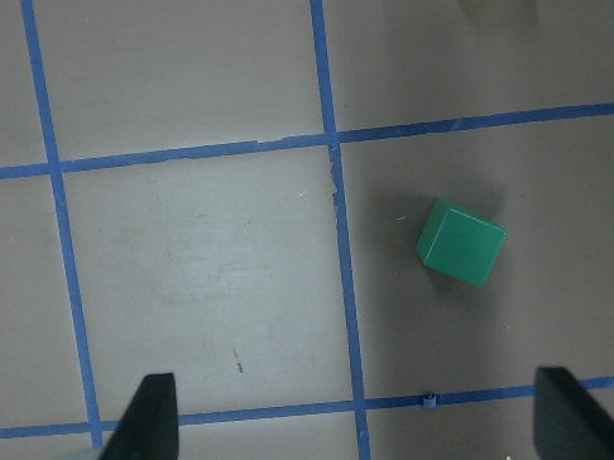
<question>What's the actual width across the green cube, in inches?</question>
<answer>about 2.3 in</answer>
